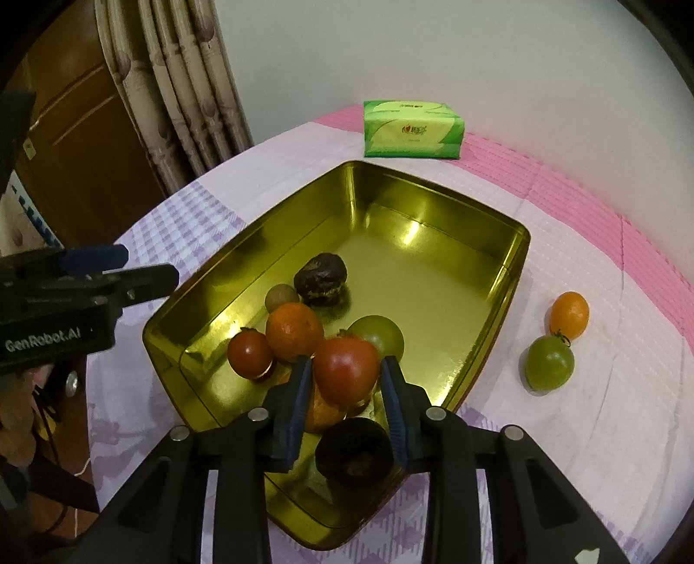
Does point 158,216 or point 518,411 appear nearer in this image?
point 518,411

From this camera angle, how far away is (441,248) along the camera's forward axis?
0.703 feet

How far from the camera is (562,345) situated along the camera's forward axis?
12.3cm

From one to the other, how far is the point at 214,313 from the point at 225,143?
1.026 metres

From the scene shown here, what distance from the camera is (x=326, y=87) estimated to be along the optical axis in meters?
0.519

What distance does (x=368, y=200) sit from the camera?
0.252m

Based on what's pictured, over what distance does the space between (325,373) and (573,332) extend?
174 mm

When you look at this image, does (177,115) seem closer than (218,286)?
No

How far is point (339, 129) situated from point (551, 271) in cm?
39.1

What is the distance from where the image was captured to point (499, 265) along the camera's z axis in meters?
0.195

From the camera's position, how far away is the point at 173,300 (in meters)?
0.156

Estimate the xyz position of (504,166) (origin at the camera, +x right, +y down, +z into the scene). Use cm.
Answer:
(22.5, -18.1, 30.0)

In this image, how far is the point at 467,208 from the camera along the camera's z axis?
0.612 feet

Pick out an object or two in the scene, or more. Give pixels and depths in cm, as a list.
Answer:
- green fruit [548, 362]: 12.3 cm
- green tissue pack [412, 129]: 28.2 cm
- red tomato [346, 368]: 10.5 cm
- gold metal tin [433, 277]: 19.8 cm

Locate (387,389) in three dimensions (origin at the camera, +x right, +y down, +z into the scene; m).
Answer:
(0.016, 0.036, 0.096)

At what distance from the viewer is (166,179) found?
81.0cm

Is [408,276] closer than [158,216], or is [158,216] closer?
[408,276]

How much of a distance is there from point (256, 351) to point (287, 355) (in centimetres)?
2.0
